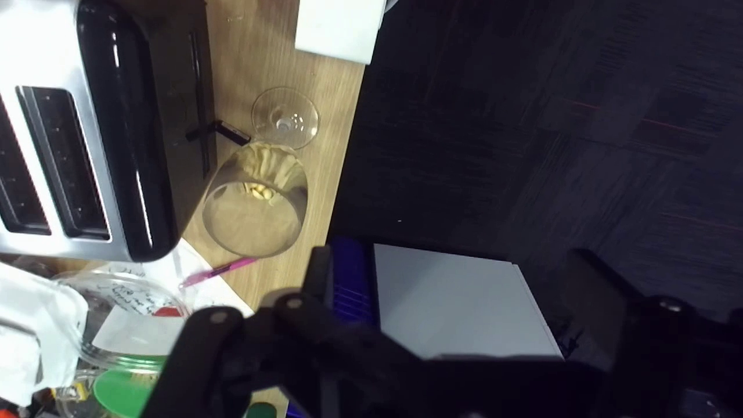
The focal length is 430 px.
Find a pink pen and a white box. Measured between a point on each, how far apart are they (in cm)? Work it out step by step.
Pink pen: pixel (218, 271), depth ≈ 65.1 cm
White box: pixel (342, 29), depth ≈ 40.7 cm
Gap across the image ≈ 33.7 cm
Depth gap = 65.1 − 40.7 = 24.4 cm
Distance = √(gap across the image² + depth gap²) = √(33.7² + 24.4²) = 41.6 cm
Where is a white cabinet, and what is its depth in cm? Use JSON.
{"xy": [458, 314], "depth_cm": 140.8}
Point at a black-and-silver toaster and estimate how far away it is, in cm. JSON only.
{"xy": [130, 133], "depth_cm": 32.8}
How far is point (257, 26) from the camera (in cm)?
45.9
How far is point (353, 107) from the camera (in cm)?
51.0
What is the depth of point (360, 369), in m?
0.084
